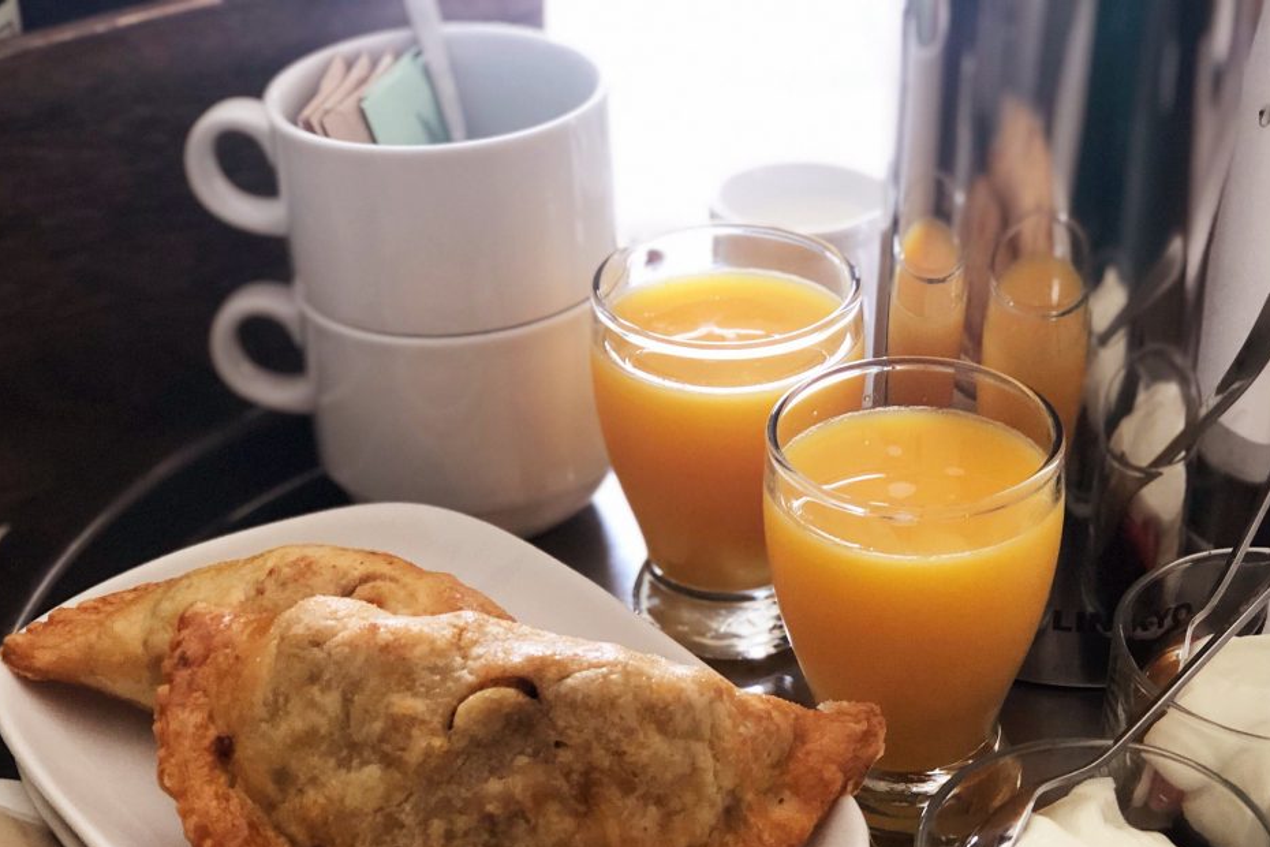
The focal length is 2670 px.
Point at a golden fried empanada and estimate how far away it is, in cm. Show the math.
Pixel: (485, 795)
Endpoints: (160, 771), (818, 820)
Apparent size = √((818 − 160)² + (820 − 771)²) = 660 px
Actual size ≈ 13.3 cm
Depth = focal length × actual size ÷ apparent size = 2670 × 13.3 ÷ 660 = 53.8 cm
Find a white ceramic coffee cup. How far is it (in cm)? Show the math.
Pixel: (433, 197)
Endpoints: (198, 197), (608, 183)
Apparent size = √((608 − 198)² + (197 − 183)²) = 410 px
Actual size ≈ 10.3 cm
Depth = focal length × actual size ÷ apparent size = 2670 × 10.3 ÷ 410 = 67.1 cm
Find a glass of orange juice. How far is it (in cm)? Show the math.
Pixel: (912, 551)
Endpoints: (912, 361), (915, 827)
Apparent size = √((915 − 912)² + (827 − 361)²) = 466 px
Actual size ≈ 10.6 cm
Depth = focal length × actual size ÷ apparent size = 2670 × 10.6 ÷ 466 = 60.7 cm
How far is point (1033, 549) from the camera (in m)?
0.594
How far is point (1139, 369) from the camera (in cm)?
60.3
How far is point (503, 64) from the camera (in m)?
0.721
